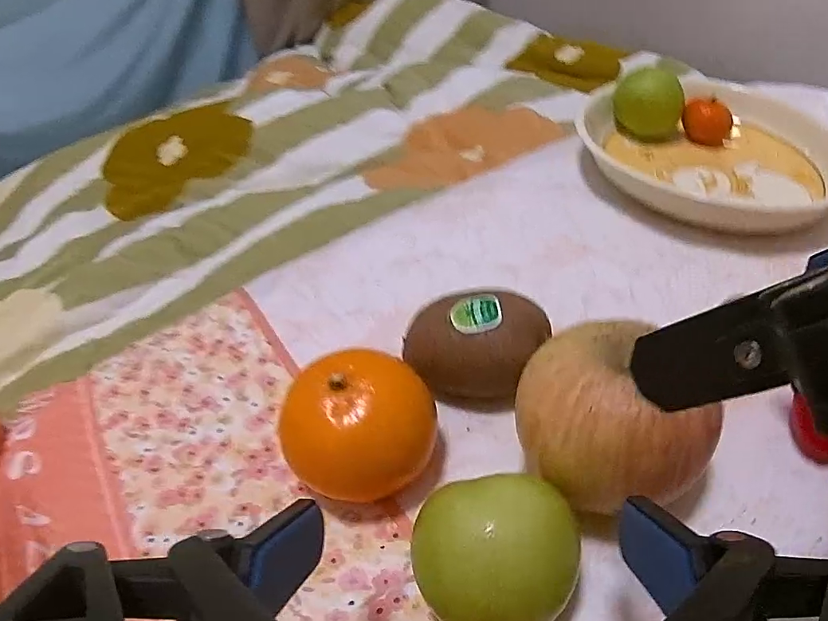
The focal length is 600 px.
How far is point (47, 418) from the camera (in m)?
0.271
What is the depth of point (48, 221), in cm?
75.6
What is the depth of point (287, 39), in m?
1.157
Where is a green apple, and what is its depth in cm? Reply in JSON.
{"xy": [496, 557], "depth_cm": 16.6}
